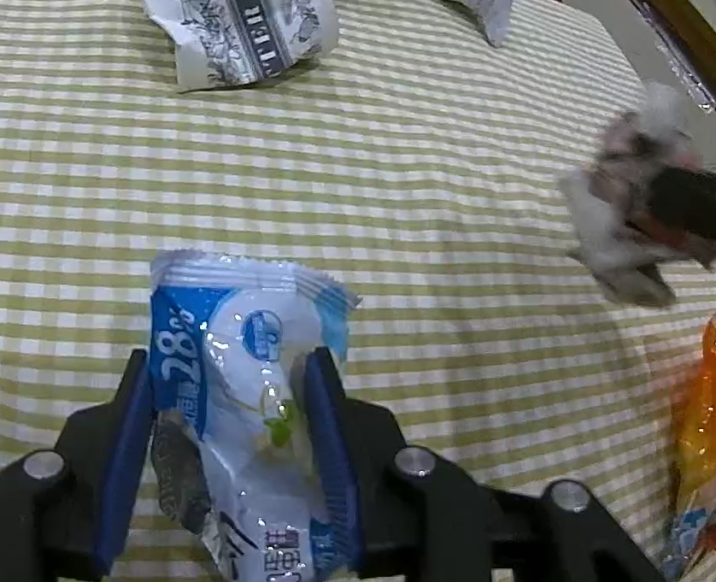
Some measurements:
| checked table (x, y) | 34,174 |
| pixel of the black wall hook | can't see any black wall hook |
